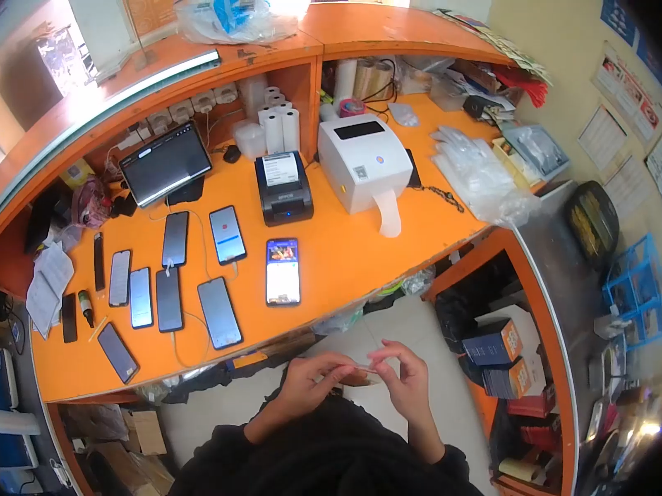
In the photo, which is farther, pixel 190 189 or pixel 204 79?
pixel 190 189

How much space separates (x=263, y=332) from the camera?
52.2cm

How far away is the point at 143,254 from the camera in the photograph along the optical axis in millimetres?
570

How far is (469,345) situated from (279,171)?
1.193 m

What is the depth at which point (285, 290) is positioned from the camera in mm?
567

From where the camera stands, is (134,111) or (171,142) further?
(171,142)

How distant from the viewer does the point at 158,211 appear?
2.065 feet

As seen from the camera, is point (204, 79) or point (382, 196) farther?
point (382, 196)

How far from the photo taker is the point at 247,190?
0.679 m

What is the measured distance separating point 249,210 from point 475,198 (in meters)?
0.680

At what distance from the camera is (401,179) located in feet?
1.975

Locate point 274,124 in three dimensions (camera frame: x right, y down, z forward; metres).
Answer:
(-0.150, -0.337, 0.627)

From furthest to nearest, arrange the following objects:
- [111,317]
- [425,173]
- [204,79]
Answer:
[425,173] → [111,317] → [204,79]

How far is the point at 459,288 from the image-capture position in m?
1.276

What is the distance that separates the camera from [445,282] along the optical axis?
107.4cm

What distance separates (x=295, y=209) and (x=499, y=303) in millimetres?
1116

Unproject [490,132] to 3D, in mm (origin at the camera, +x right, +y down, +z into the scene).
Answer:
(737, -517, 911)

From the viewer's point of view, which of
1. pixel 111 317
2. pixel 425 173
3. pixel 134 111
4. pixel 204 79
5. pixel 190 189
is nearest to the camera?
pixel 134 111

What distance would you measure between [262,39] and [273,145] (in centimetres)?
36.8

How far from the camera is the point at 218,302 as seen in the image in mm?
536

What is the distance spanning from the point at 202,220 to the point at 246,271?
0.201m

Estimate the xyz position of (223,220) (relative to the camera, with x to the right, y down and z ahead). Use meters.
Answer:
(-0.284, -0.073, 0.631)

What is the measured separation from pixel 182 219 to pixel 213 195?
0.113m
